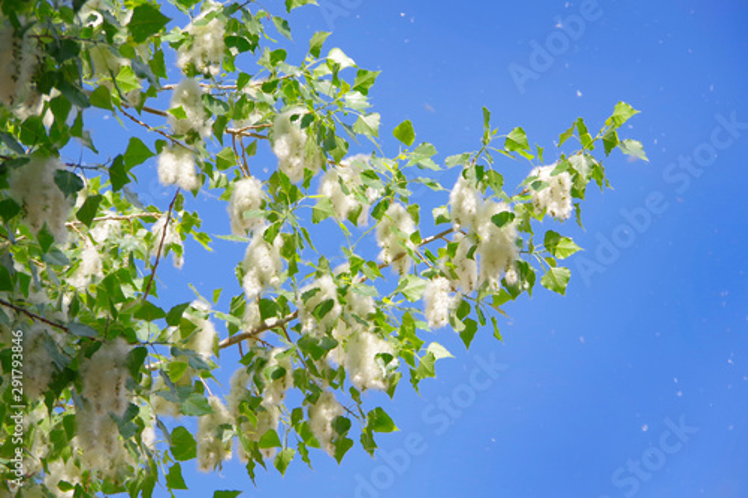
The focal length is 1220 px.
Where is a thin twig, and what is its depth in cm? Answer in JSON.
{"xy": [160, 247], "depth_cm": 129.3}
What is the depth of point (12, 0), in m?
1.09
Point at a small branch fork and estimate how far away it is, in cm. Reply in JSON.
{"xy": [296, 313], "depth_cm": 155.5}
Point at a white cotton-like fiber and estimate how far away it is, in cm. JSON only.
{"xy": [494, 243], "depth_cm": 145.1}
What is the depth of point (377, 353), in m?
1.43
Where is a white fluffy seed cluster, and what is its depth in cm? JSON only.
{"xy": [103, 407], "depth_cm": 118.9}
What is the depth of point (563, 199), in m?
1.48
